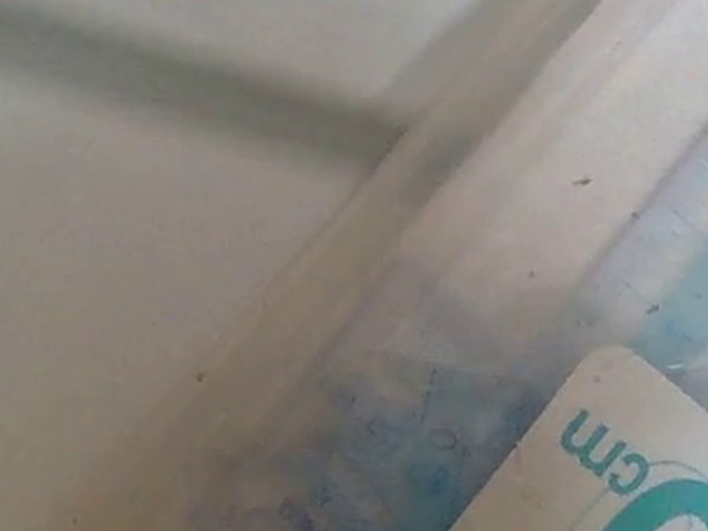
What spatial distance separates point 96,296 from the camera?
0.10 metres

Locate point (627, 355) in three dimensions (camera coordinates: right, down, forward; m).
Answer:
(0.030, 0.010, 0.102)

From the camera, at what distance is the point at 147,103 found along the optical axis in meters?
0.10

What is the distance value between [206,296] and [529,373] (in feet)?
0.12

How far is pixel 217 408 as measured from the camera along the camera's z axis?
97mm

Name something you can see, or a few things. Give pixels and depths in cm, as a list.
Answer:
- pencil case [473,383]: 10.0 cm

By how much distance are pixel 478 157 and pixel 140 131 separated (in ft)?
0.12

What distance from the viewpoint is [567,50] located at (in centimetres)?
10.7

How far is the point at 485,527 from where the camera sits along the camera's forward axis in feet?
0.32

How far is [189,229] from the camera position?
0.10m

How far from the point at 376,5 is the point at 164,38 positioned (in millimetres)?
24

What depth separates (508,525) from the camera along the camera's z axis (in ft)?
0.32

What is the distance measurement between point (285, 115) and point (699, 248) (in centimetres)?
4.8

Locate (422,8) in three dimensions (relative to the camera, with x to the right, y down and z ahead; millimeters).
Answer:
(7, -28, 107)

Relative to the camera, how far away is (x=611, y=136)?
0.10m
